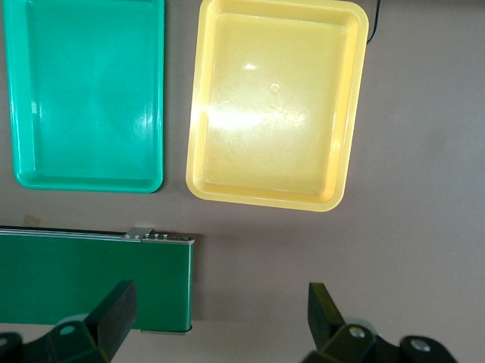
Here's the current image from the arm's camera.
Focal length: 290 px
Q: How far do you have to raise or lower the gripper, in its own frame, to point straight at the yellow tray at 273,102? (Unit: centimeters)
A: You'd move 15.6 cm up.
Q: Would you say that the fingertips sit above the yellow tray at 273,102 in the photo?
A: No.
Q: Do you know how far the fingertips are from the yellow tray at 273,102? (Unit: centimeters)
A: 39.0 cm away.
